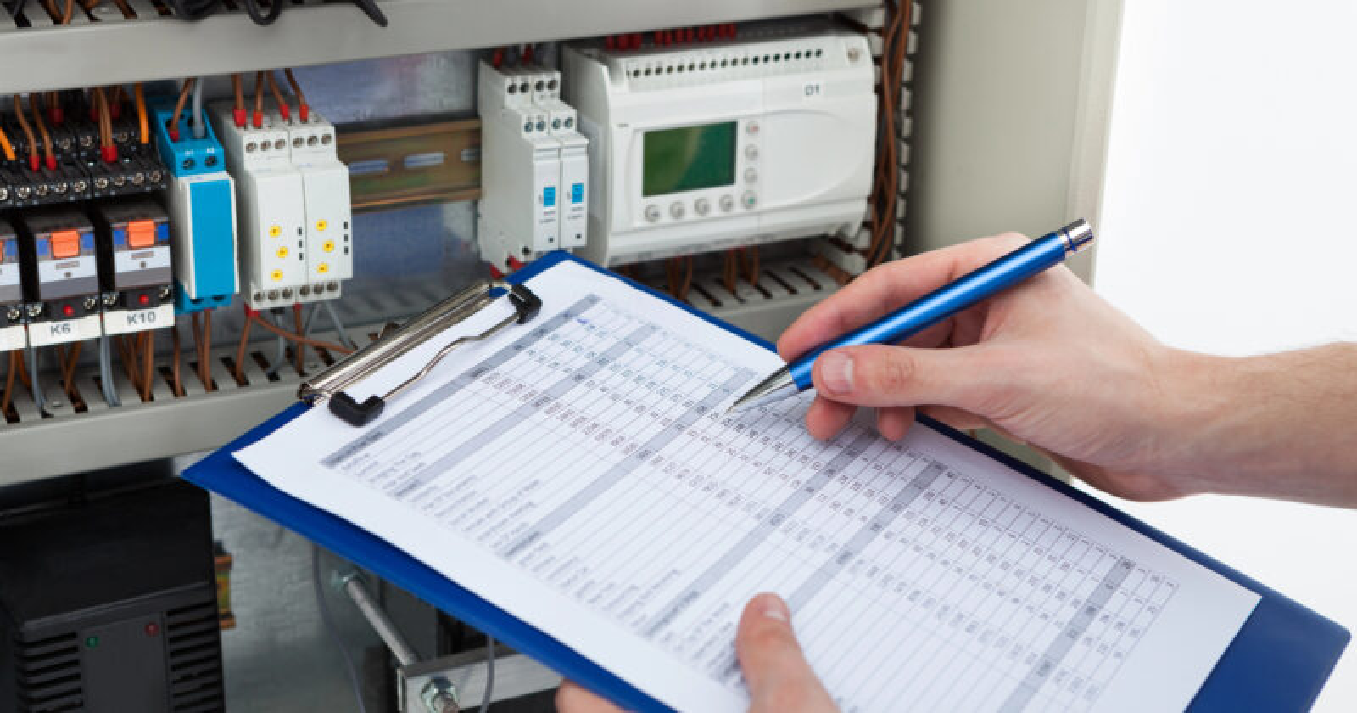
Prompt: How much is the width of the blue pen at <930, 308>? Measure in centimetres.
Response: 0.9 centimetres

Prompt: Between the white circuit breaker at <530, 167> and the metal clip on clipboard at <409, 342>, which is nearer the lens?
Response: the metal clip on clipboard

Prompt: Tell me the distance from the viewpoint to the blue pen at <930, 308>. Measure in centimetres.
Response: 75.6 centimetres

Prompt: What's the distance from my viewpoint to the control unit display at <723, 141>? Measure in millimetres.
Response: 949 millimetres

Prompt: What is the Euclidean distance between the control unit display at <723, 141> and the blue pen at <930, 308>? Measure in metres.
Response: 0.218 metres

